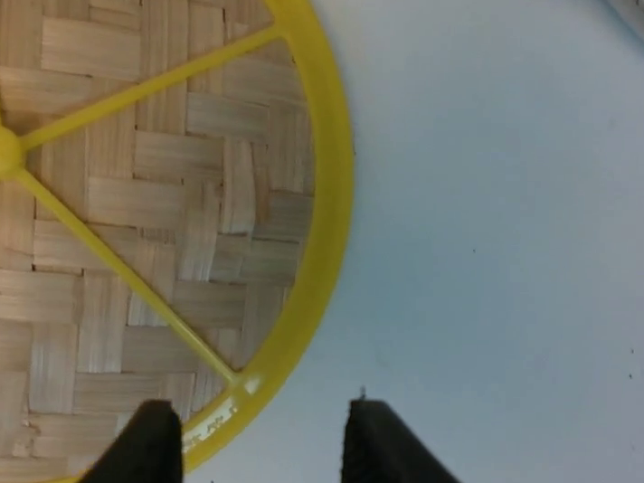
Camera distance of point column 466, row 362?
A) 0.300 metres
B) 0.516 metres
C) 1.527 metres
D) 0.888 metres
A)

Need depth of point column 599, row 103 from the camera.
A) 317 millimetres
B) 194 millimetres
A)

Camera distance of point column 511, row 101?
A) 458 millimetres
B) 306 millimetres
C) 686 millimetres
B)

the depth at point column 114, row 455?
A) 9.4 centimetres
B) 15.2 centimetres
A)

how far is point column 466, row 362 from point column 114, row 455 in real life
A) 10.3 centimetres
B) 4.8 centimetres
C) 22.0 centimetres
C)

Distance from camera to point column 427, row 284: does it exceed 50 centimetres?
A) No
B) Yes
A)

